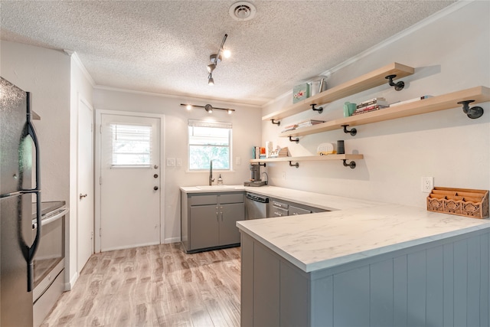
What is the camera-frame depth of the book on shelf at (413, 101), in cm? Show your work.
Edge pixels: (389, 106), (431, 95)
Actual span across the view ≈ 31.7 cm
Span in the image = sqrt((431 - 389)^2 + (106 - 95)^2) = 43 px
Focal length ≈ 230 px
Distance from the camera = focal length * actual span / span in the image = 230 * 31.7 / 43 = 169.6 cm
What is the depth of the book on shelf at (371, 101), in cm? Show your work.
Edge pixels: (359, 103), (385, 99)
Actual span across the view ≈ 22.4 cm
Span in the image = sqrt((385 - 359)^2 + (103 - 99)^2) = 26 px
Distance from the camera = focal length * actual span / span in the image = 230 * 22.4 / 26 = 198.2 cm
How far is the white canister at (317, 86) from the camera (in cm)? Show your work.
Edge pixels: (325, 78), (310, 96)
Actual span across the view ≈ 27.9 cm
Span in the image = sqrt((325 - 310)^2 + (96 - 78)^2) = 23 px
Distance from the camera = focal length * actual span / span in the image = 230 * 27.9 / 23 = 279.0 cm
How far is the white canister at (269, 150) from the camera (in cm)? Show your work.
Edge pixels: (269, 141), (269, 157)
Actual span across the view ≈ 27.3 cm
Span in the image = 157 - 141 = 16 px
Distance from the camera = focal length * actual span / span in the image = 230 * 27.3 / 16 = 392.4 cm
